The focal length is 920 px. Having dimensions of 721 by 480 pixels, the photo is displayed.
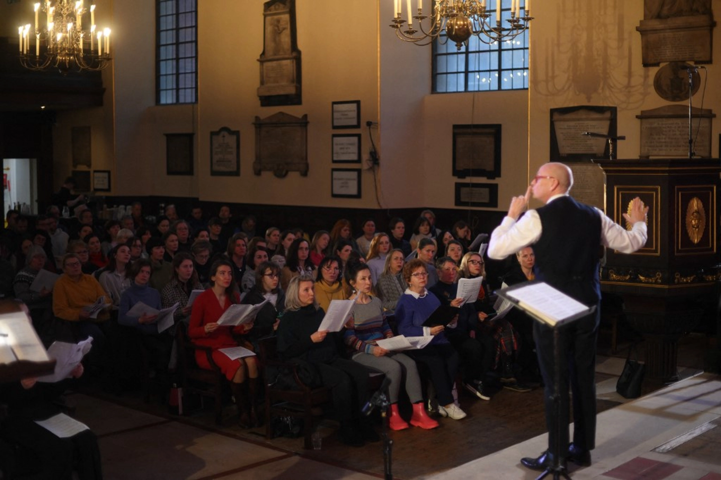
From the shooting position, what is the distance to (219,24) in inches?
623

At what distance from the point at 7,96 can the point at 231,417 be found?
11629mm

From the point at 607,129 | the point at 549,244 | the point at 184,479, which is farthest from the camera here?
the point at 607,129

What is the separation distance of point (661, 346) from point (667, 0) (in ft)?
14.3

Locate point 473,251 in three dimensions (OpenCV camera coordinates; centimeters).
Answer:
(122, 12, 991)

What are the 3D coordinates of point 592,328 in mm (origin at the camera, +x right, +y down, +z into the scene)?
(1149, 437, 4570)

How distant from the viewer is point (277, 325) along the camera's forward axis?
7.21m

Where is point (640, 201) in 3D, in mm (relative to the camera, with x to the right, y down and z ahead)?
(1422, -196, 4688)

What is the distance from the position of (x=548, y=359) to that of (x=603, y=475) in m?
0.66

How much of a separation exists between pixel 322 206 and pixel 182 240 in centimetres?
369

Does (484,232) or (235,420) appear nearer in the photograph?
(235,420)

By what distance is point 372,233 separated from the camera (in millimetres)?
12328

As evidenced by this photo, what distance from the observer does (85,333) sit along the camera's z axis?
7.80 m

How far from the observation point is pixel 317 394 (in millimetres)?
6410

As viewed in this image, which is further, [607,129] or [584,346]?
[607,129]

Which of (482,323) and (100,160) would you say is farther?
(100,160)

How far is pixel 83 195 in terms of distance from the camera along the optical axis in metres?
17.9

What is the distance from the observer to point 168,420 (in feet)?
23.2

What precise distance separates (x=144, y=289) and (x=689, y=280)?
4.43 m

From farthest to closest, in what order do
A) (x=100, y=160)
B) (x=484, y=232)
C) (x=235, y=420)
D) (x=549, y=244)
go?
1. (x=100, y=160)
2. (x=484, y=232)
3. (x=235, y=420)
4. (x=549, y=244)

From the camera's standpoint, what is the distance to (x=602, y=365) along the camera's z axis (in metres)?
8.69

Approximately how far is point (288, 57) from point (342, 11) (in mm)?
1300

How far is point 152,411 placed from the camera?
288 inches
